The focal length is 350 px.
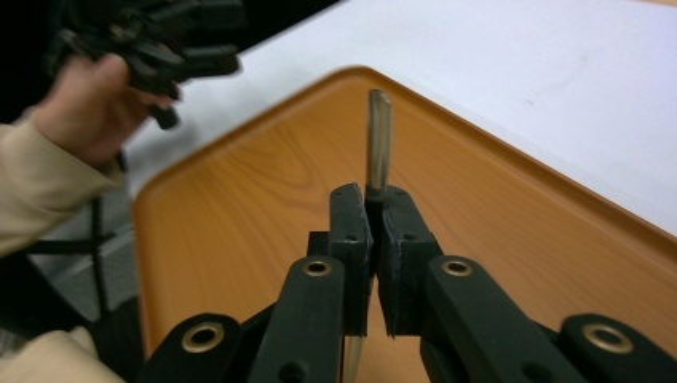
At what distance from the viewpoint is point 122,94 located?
309 millimetres

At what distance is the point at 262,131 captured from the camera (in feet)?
1.157

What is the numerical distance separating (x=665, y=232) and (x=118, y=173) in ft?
1.387

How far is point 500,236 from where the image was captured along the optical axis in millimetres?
204

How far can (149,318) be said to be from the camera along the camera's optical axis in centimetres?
23.4

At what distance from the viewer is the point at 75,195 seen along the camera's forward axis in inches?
12.83

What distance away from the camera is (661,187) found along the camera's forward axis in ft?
0.649

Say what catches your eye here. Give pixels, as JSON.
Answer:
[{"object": "spoon", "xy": [379, 152]}]

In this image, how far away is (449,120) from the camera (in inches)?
10.74

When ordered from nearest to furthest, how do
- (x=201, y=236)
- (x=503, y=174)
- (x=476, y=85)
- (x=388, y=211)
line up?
1. (x=388, y=211)
2. (x=503, y=174)
3. (x=201, y=236)
4. (x=476, y=85)

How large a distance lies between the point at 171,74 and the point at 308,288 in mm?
267

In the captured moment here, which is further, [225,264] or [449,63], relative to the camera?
[449,63]

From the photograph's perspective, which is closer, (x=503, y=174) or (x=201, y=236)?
(x=503, y=174)

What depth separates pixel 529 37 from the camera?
1.087 feet

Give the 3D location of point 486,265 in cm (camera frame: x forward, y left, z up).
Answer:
(19.5, -8.4, -4.2)

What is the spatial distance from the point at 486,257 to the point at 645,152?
127 millimetres

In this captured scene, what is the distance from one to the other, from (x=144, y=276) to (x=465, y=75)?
0.322m

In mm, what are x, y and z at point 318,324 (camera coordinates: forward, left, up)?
(56, 3, -21)
